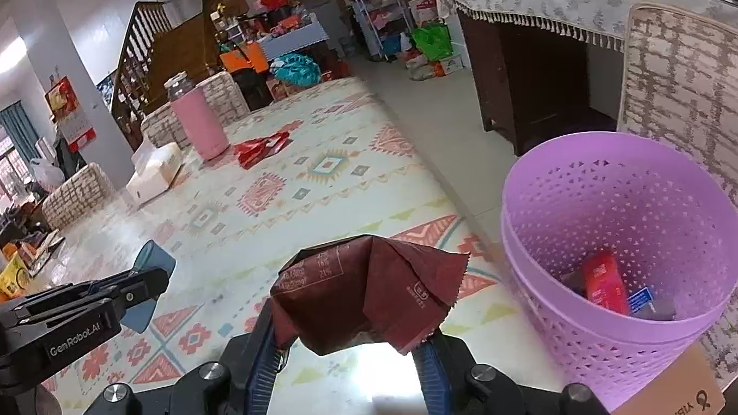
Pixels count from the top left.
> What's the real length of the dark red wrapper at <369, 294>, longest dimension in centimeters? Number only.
5.6
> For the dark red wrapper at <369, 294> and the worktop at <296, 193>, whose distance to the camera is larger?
worktop
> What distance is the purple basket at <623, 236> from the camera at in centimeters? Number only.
26.9
